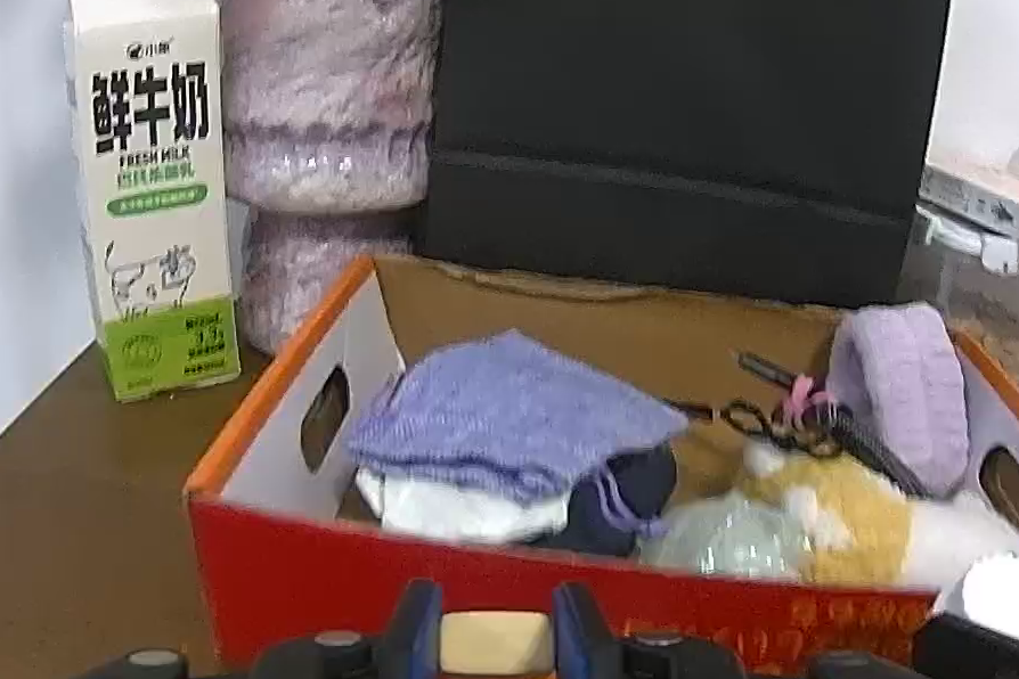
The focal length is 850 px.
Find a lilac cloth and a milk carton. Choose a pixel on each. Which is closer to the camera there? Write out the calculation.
Lilac cloth: at (496, 412), depth ≈ 30.2 cm
Milk carton: at (141, 42), depth ≈ 34.6 cm
Comparison: 30.2 < 34.6
Answer: lilac cloth
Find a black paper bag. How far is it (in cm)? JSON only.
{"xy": [699, 7], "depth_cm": 37.4}
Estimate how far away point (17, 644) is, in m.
0.264
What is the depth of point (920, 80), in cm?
36.4
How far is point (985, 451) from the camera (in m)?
0.363
